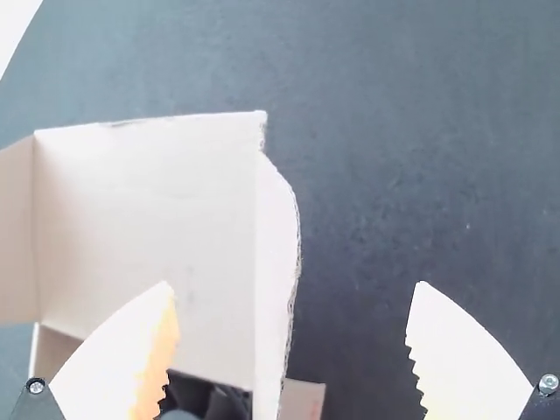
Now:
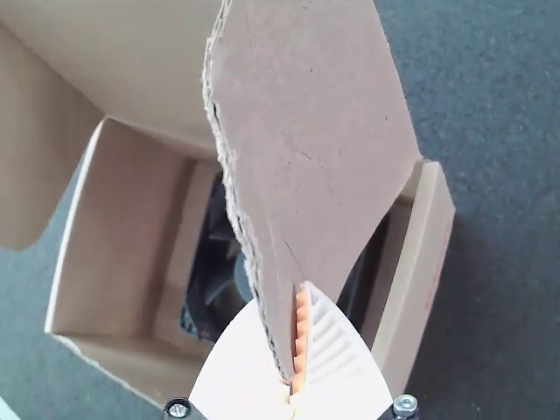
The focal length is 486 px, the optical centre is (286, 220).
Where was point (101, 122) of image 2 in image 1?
[39, 324]
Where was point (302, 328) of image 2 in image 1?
out of view
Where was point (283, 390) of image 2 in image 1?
out of view
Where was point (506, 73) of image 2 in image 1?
[374, 253]
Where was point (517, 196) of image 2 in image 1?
[382, 368]
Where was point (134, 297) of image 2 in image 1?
out of view
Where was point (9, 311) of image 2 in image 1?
out of view
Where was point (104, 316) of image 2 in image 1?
out of view
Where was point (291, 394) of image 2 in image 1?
out of view
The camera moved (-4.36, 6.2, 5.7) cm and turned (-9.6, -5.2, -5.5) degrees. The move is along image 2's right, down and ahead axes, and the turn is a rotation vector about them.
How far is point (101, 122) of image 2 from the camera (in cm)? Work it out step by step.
Match in image 1: (39, 324)
Lens distortion: too large to triangulate
Depth by eye ≈ 24.0 cm
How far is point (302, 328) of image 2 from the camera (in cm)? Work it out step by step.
Match in image 1: out of view, so can't triangulate
Depth by eye ≈ 12.1 cm
